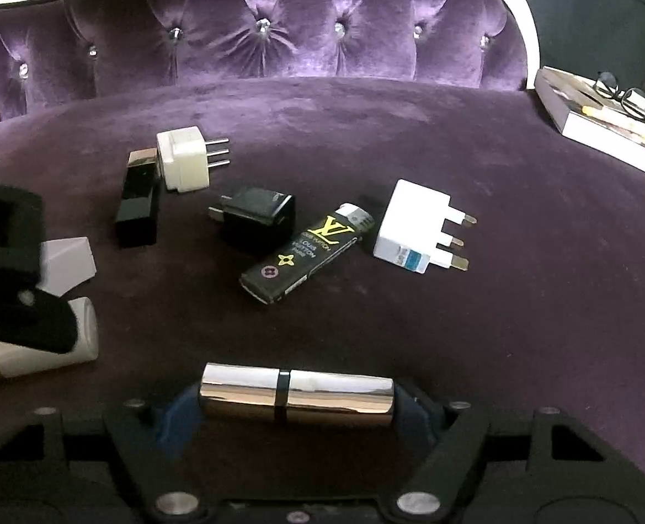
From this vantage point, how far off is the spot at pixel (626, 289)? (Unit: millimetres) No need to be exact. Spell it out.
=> two hundred eighteen millimetres
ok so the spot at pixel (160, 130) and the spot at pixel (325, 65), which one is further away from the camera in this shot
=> the spot at pixel (325, 65)
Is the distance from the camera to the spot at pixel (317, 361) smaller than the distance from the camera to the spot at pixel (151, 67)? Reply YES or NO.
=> YES
